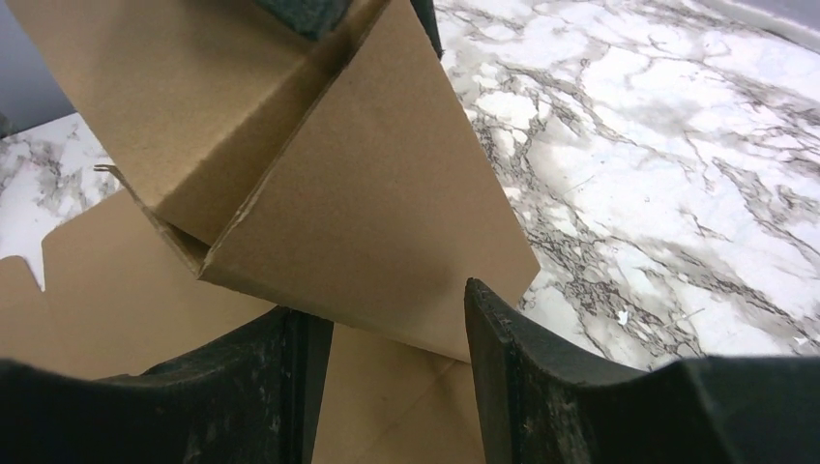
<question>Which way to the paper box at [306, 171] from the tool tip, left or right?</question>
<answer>Left.</answer>
